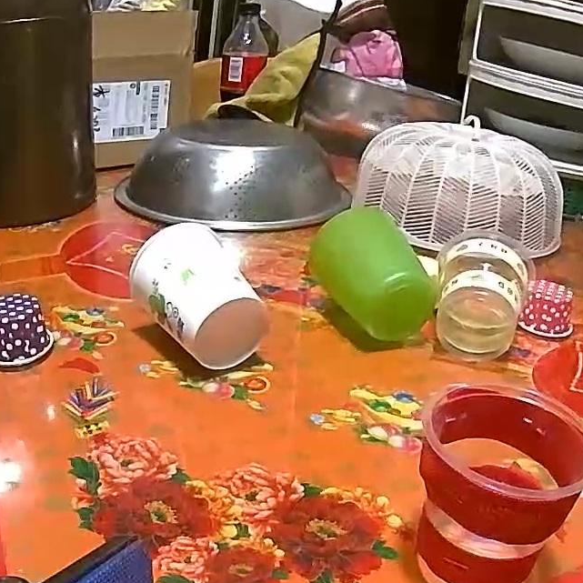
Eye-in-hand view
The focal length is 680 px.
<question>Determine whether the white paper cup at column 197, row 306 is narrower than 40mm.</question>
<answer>no</answer>
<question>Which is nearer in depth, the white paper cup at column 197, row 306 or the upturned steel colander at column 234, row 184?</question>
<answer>the white paper cup</answer>
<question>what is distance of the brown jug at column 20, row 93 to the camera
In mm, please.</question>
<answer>about 534mm</answer>
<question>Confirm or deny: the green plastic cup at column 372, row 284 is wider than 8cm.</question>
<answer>no</answer>
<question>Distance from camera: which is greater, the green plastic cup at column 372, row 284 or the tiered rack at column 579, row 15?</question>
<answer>the tiered rack</answer>
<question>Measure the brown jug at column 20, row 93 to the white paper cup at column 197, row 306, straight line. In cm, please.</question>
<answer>about 35.5cm</answer>
